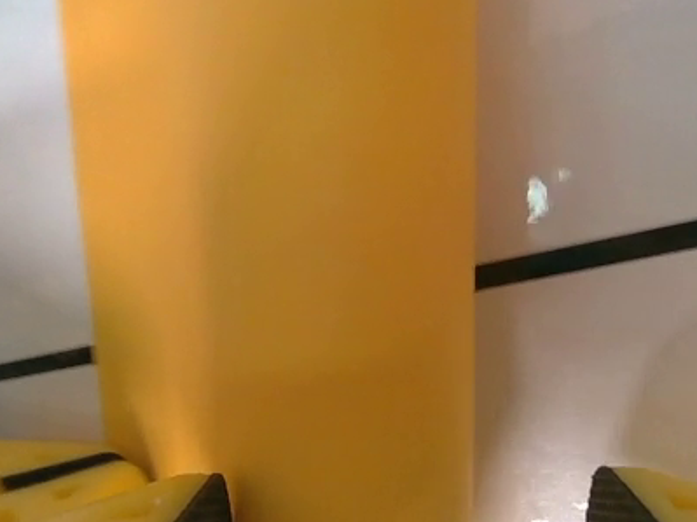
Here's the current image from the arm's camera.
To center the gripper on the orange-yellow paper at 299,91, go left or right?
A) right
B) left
B) left
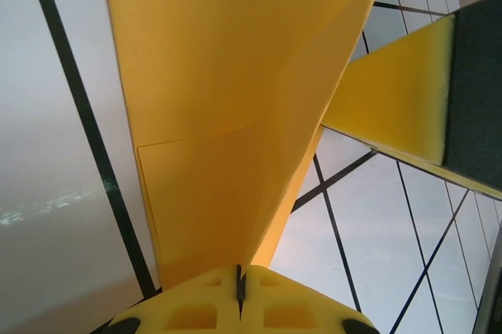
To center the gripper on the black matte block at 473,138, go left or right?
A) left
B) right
B) right
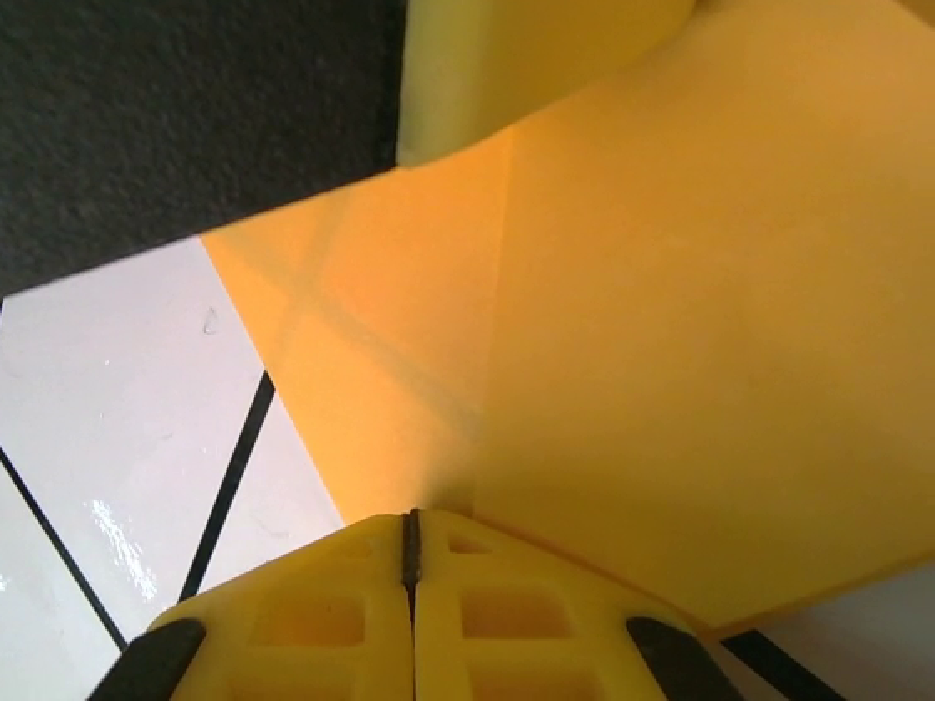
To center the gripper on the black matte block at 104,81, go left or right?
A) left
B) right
A) left
